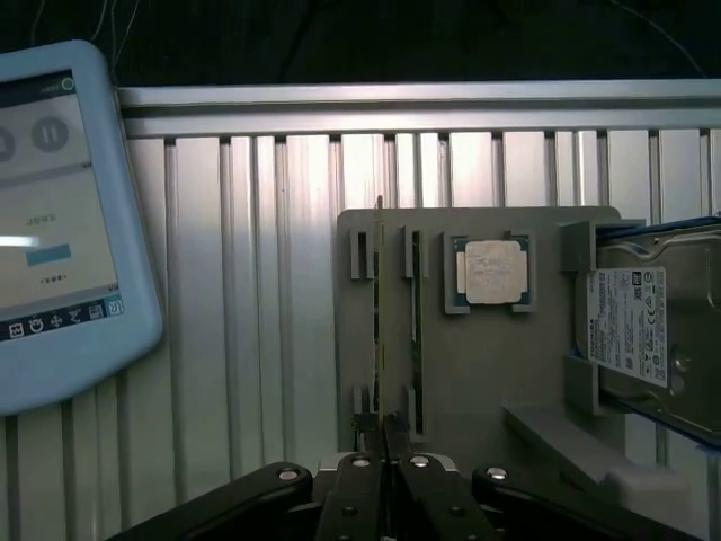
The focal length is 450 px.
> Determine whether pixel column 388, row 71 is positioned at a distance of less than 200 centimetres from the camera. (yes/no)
Yes
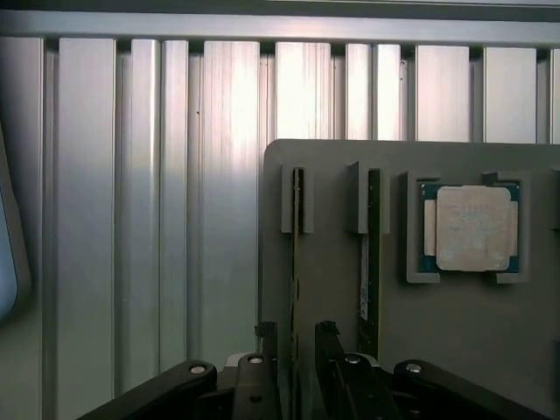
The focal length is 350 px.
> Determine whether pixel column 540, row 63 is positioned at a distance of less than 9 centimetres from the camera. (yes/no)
No
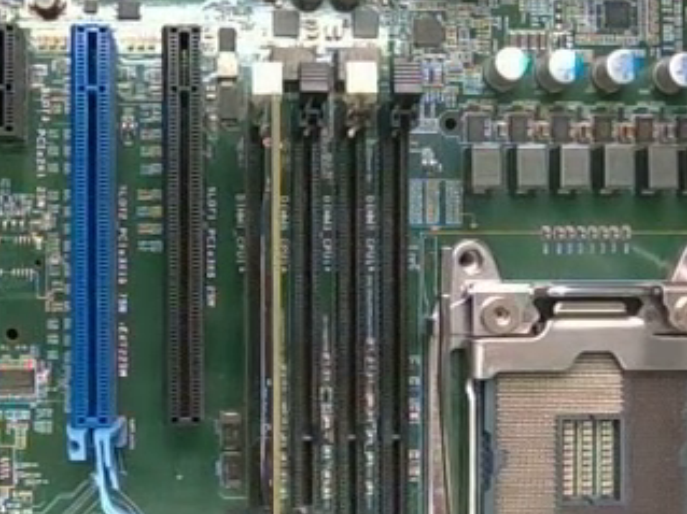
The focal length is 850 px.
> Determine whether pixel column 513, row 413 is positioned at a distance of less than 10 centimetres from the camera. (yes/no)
No
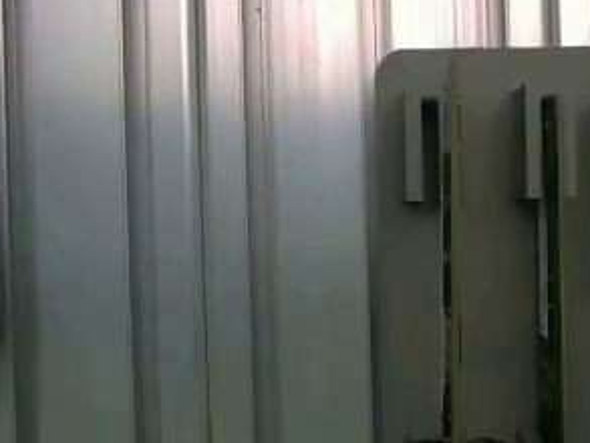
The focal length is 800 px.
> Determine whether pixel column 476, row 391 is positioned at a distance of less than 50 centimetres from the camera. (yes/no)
Yes
